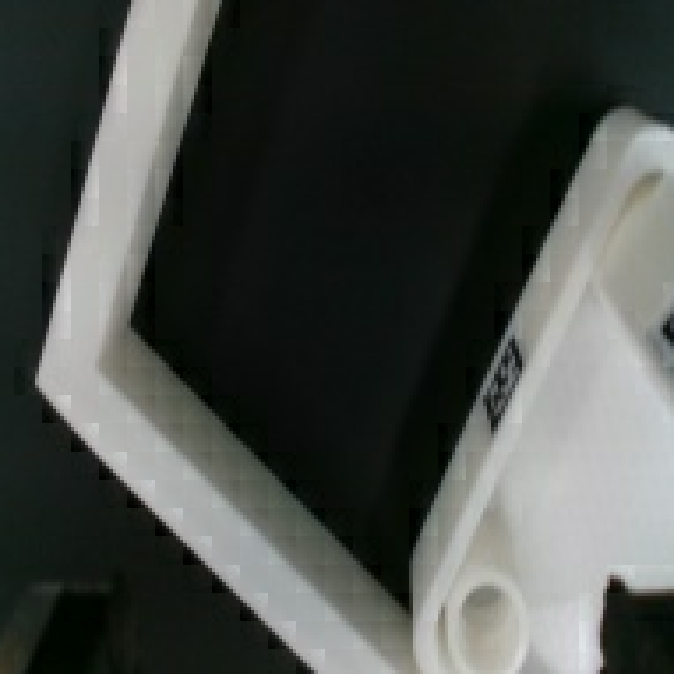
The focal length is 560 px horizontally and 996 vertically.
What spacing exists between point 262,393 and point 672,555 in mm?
185

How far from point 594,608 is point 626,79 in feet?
0.43

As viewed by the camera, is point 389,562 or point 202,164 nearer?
point 202,164

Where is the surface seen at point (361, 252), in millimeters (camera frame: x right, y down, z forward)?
(11, -20, 237)

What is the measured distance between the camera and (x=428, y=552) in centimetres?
24.3

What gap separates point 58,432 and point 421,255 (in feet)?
0.58

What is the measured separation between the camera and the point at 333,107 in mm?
227

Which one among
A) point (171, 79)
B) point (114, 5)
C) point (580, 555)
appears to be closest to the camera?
point (171, 79)

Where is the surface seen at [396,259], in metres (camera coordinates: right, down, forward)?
(0.025, -0.019, 0.236)

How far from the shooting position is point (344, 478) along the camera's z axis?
25.7 cm

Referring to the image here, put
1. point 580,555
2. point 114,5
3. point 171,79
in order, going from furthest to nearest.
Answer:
1. point 580,555
2. point 114,5
3. point 171,79

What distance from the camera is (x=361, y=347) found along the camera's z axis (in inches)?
9.63

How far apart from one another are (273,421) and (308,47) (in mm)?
94

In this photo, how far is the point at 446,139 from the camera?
8.87 inches

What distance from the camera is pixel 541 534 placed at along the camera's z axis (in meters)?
0.25

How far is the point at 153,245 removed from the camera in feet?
0.80

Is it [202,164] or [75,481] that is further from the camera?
[75,481]

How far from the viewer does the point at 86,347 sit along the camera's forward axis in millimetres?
225

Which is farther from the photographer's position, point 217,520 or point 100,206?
point 217,520

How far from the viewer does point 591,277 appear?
207 mm

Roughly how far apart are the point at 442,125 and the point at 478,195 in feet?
0.07

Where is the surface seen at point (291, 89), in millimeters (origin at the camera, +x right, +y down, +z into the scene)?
(-19, -57, 227)

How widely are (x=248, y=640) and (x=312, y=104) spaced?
0.15m
